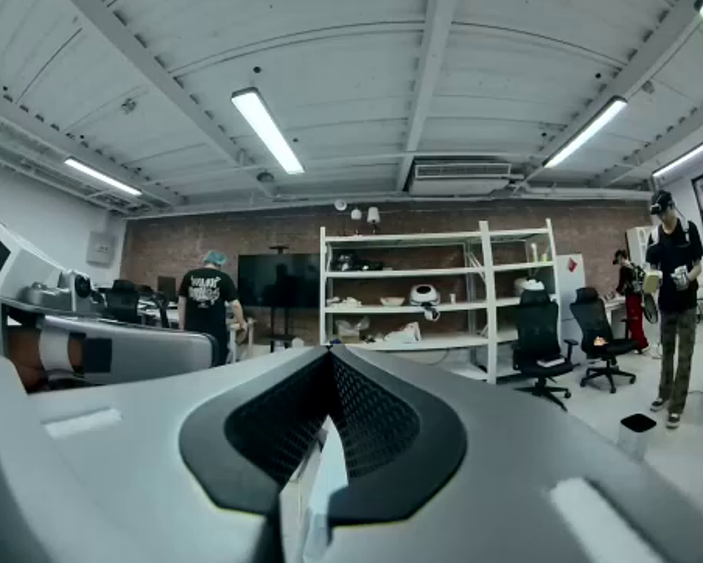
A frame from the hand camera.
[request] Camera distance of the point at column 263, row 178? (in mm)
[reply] 2298 mm
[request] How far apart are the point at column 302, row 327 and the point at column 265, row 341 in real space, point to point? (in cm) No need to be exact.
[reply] 60 cm
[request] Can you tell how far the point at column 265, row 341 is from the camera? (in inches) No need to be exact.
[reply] 133 in
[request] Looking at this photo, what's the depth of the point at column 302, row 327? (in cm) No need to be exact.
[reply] 340 cm
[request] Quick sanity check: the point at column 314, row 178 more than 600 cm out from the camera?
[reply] Nope
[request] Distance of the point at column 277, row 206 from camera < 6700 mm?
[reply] Yep
